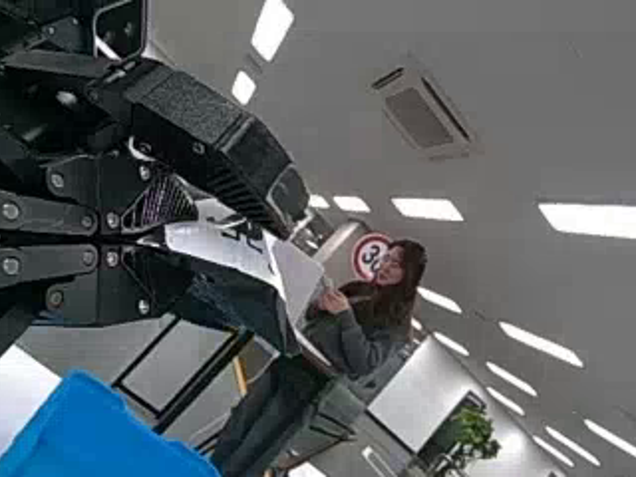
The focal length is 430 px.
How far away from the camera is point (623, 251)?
2.818 meters

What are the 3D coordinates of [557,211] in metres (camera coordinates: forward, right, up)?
(2.898, 1.645, 0.185)

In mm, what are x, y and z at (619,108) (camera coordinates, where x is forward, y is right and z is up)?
(2082, 1501, 650)

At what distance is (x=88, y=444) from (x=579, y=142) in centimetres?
271.1

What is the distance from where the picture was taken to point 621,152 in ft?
7.407

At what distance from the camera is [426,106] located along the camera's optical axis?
3.133 metres

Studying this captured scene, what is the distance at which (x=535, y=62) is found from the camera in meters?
2.235

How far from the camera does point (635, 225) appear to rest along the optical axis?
8.132 ft

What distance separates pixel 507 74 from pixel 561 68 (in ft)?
1.063

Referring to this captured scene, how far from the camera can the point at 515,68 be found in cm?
236.0

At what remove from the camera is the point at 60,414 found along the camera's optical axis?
0.506m

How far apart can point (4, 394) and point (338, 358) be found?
1289mm

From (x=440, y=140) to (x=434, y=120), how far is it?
196 mm

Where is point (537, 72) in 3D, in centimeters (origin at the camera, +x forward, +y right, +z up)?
(227.0, 118.3, 89.6)

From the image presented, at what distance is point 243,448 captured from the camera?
5.198 ft

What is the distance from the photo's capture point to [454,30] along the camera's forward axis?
8.075ft
